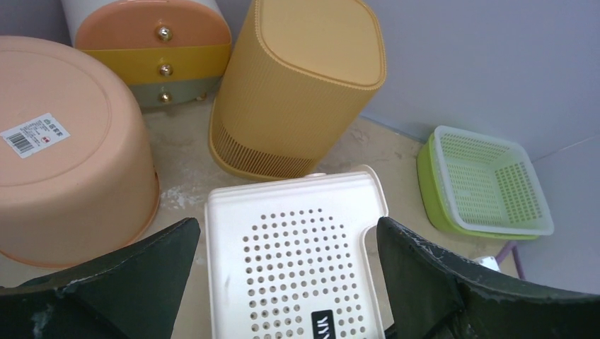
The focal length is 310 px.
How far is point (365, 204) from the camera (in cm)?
34.0
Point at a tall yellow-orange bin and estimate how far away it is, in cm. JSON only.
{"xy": [305, 75], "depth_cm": 38.6}
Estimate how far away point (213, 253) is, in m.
0.301
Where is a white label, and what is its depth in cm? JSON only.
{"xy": [36, 134], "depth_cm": 28.7}
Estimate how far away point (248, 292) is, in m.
0.289
